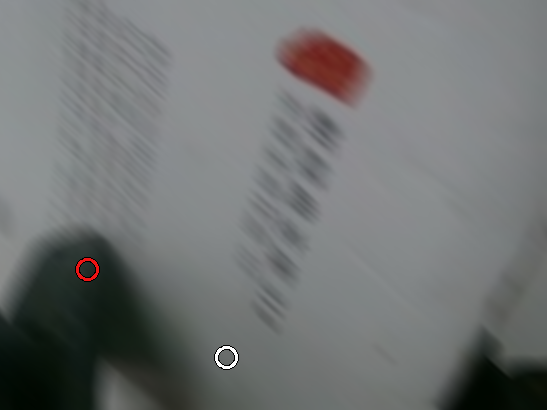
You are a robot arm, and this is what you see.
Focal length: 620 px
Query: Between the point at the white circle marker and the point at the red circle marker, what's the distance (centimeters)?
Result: 2.5
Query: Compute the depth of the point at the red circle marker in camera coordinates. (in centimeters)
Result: 8.9
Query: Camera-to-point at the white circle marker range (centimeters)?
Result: 8.3
